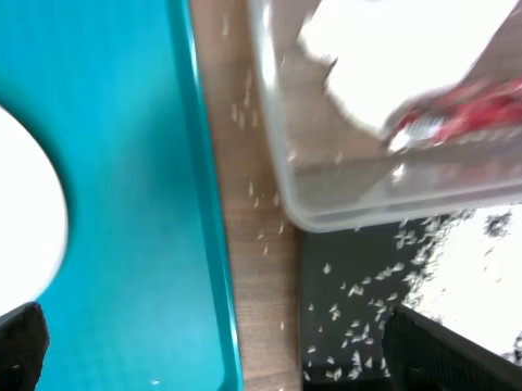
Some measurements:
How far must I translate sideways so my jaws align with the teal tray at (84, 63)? Left by 9.7 centimeters
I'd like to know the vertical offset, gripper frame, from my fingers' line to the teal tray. Up by 5.1 centimeters
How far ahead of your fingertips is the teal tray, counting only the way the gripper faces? 20.4 centimeters
